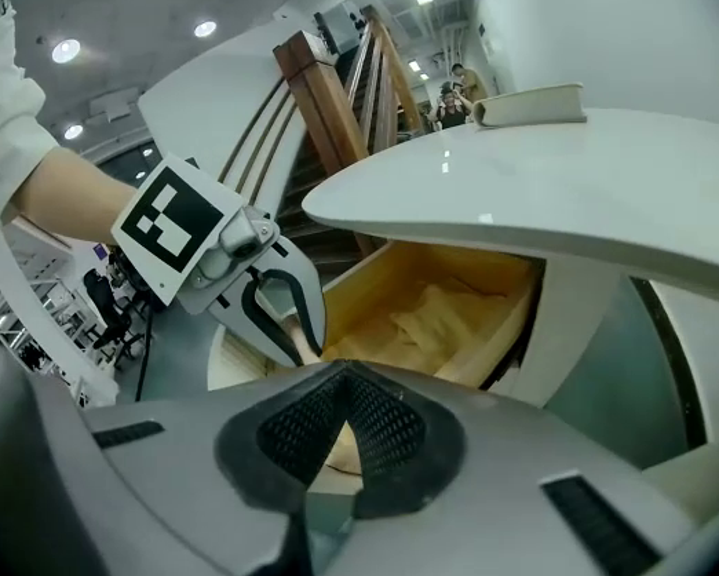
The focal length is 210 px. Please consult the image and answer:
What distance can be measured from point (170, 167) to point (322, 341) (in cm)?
19.0

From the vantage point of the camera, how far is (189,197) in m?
0.104

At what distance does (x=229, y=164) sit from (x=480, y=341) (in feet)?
7.512

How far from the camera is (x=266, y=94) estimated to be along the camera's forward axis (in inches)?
69.78

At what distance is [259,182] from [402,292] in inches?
84.66

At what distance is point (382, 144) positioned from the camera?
1215mm

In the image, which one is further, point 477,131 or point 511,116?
point 477,131

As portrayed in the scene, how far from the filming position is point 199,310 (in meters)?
0.146

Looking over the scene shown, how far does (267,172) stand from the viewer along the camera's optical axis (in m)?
1.933

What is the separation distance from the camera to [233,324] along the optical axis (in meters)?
0.166

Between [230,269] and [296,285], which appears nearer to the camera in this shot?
[230,269]

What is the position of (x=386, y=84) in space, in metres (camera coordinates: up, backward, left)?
(1.907, -1.416, -0.280)

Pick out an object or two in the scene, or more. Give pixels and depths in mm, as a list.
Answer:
- drawer [378,281]: 379 mm

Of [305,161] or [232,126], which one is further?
[305,161]

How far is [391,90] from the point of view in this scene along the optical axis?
5.284 feet

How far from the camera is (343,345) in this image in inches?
15.21

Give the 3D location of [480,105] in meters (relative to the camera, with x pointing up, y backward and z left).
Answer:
(0.269, -0.218, -0.188)

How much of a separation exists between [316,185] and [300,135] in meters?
1.222
